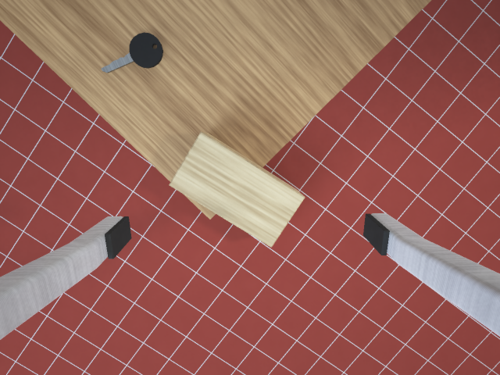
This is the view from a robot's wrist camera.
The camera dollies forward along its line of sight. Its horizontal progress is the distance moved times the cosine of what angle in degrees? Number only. 81
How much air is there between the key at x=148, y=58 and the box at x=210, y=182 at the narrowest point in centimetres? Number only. 7
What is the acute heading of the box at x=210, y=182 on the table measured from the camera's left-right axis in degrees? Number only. 32
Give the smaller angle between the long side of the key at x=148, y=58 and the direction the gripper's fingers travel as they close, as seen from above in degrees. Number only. 40
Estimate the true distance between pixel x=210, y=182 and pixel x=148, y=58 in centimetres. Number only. 11
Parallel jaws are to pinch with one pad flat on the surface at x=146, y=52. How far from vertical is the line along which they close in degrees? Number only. 0
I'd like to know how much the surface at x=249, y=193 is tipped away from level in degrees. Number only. 0
